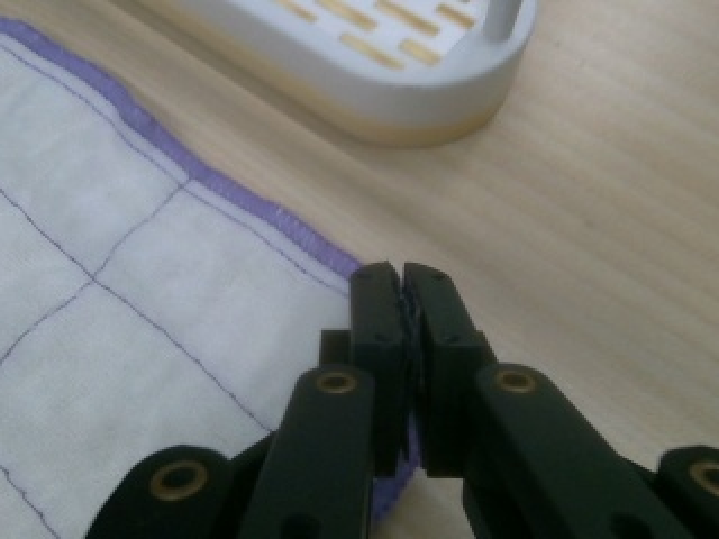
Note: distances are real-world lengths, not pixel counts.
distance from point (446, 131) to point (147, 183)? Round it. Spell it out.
three inches
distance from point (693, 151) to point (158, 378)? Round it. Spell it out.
six inches
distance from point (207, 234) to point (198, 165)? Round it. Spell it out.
one inch
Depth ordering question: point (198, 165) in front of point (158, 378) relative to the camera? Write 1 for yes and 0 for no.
0
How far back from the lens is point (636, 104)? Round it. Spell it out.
six inches
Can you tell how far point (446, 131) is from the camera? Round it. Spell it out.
five inches
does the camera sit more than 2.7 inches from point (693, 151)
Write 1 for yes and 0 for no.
1
